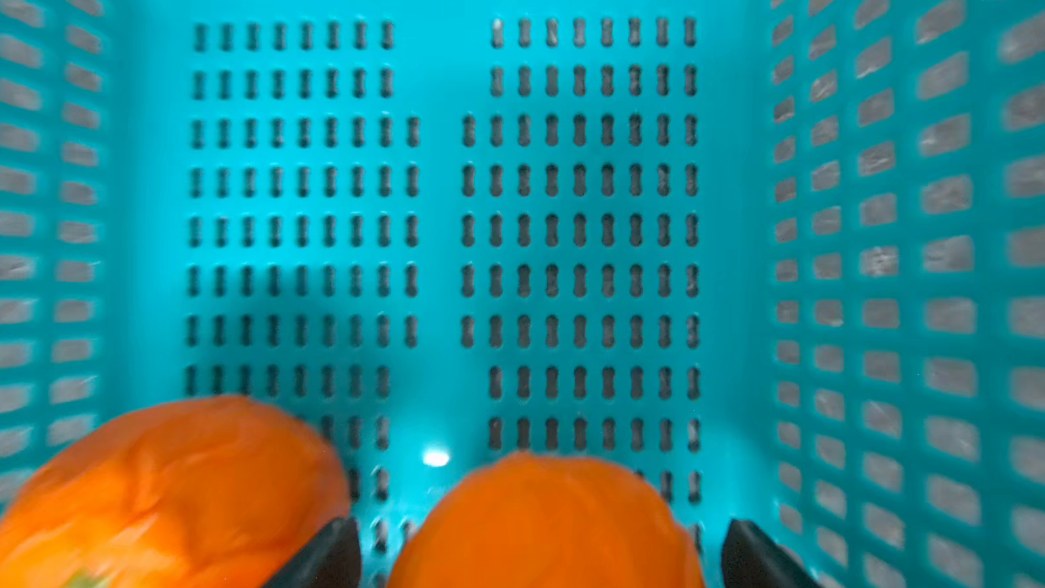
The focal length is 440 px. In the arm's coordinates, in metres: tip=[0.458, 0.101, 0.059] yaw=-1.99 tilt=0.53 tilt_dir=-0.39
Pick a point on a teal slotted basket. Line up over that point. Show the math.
Teal slotted basket: at (895, 232)
Where the gripper would land: (553, 466)
Offset right in the picture ~ 0.079 m
Offset up in the picture ~ 0.064 m
Picture right, in the arm's axes = (cos(yaw), sin(yaw)) = (cos(-1.99), sin(-1.99)) = (-0.407, -0.913)
Picture up, in the arm's axes = (-sin(yaw), cos(yaw)) = (0.913, -0.407)
Move = offset right * picture right + offset up * picture up = 0.079 * (-0.407, -0.913) + 0.064 * (0.913, -0.407) = (0.026, -0.098) m
Goal = tip + move = (0.458, 0.101) + (0.026, -0.098) = (0.484, 0.003) m
Distance to move = sqrt(0.026**2 + (-0.098)**2) = 0.101 m
Lined up already (within 0.02 m)? 0.101 >= 0.02, so no
